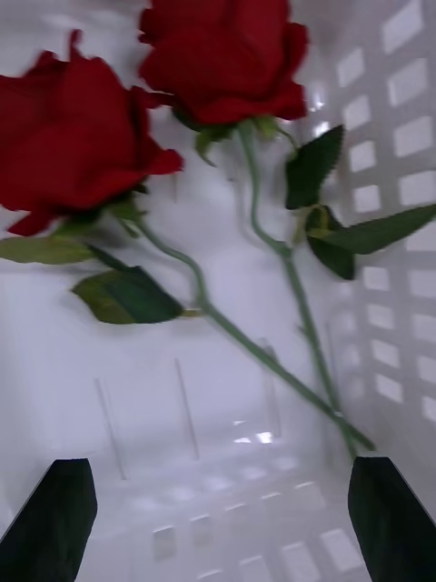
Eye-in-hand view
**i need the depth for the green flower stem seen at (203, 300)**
around 22.6 centimetres

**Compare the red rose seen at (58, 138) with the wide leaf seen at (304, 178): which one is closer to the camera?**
the red rose

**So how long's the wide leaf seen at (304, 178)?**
around 4.9 centimetres

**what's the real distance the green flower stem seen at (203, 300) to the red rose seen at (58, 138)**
around 12.1 centimetres

